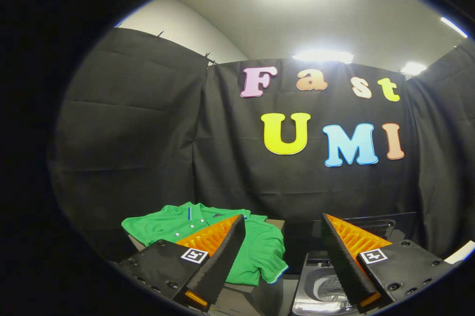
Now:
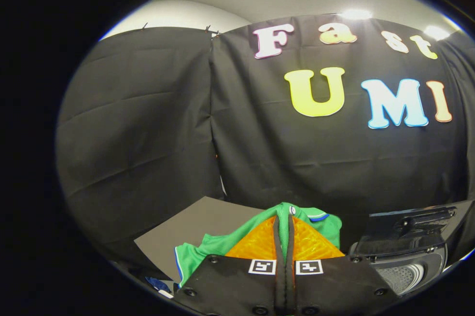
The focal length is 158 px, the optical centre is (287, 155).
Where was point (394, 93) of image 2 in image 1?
[350, 137]
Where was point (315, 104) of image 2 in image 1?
[283, 144]
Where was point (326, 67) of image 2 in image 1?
[296, 112]
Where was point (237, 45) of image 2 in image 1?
[227, 79]
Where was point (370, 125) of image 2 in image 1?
[326, 163]
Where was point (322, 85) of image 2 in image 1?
[290, 128]
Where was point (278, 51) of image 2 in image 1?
[260, 93]
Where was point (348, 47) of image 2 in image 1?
[318, 94]
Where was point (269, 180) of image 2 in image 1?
[236, 204]
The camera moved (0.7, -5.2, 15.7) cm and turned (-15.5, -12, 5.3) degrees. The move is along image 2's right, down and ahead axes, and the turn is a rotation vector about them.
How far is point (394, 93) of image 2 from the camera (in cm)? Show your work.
Same point in image 1: (350, 137)
Lens distortion: too large to triangulate
Estimated depth ≈ 66.1 cm
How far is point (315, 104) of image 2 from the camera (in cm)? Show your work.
Same point in image 1: (283, 144)
Lens distortion: too large to triangulate
Estimated depth ≈ 81.2 cm
